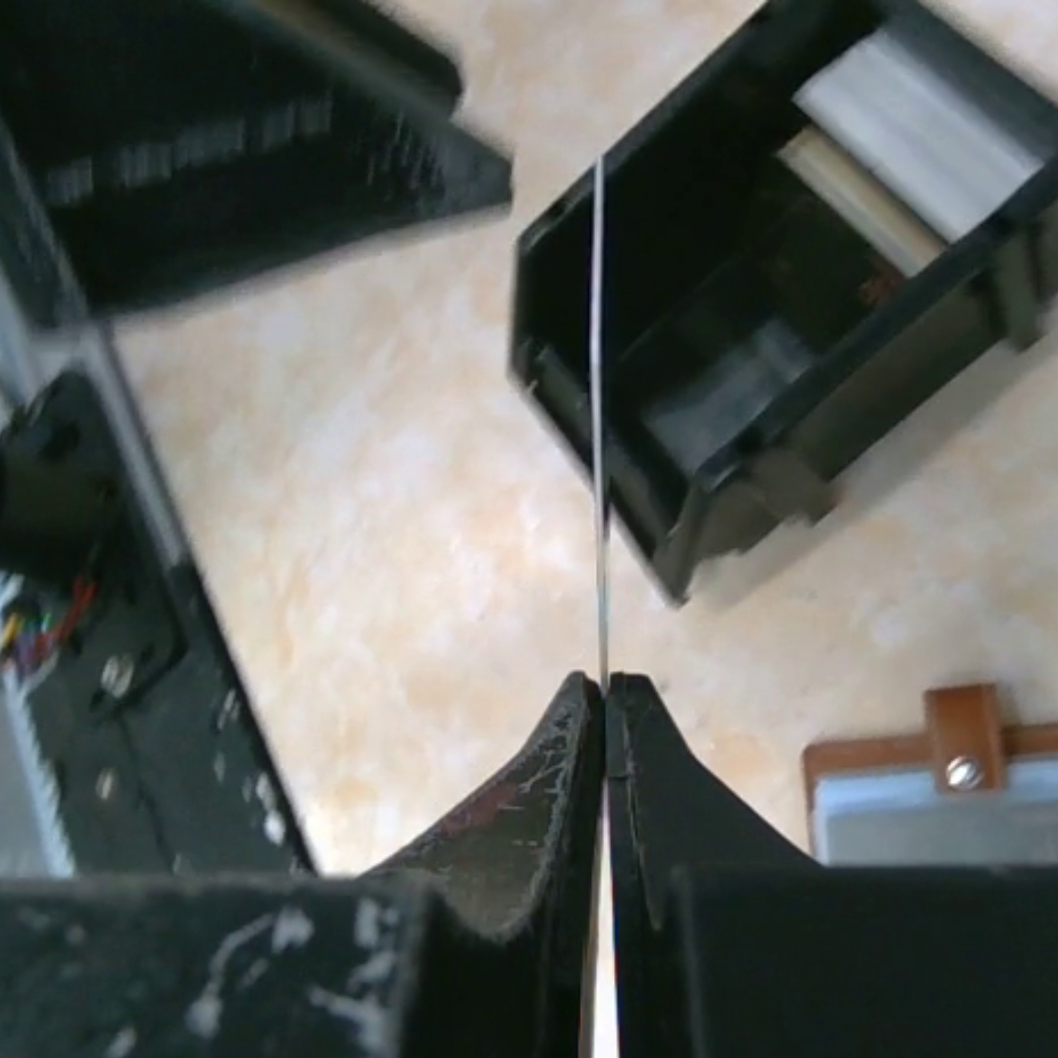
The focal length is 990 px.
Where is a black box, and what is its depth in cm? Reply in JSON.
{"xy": [682, 295], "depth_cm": 38.5}
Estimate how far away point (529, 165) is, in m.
0.44
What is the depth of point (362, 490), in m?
0.44
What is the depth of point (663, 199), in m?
0.34
